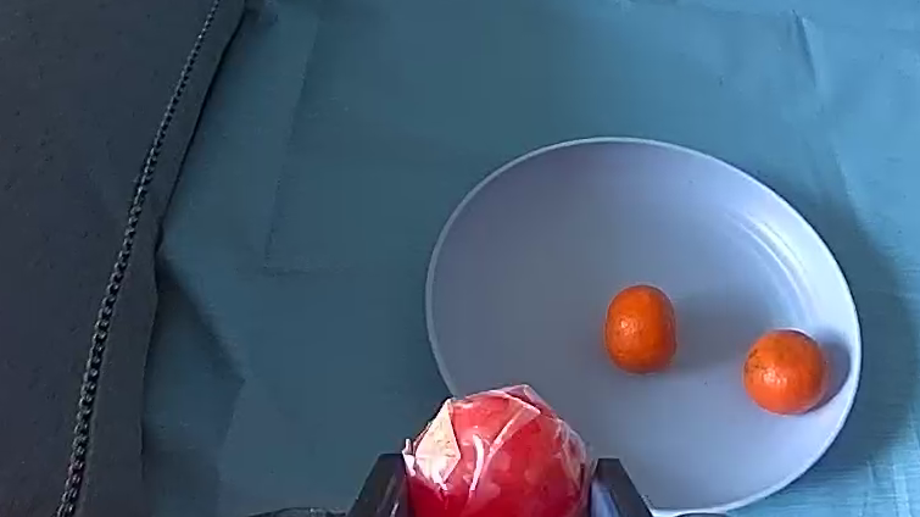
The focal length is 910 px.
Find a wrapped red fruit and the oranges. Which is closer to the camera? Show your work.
Wrapped red fruit: at (495, 472), depth ≈ 13.5 cm
Oranges: at (637, 329), depth ≈ 38.1 cm
Depths: 13.5 < 38.1
Closer: wrapped red fruit
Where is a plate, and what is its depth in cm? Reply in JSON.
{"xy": [534, 226], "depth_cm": 43.2}
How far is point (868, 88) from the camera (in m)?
0.532
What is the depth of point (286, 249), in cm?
42.5
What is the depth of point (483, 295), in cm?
40.3
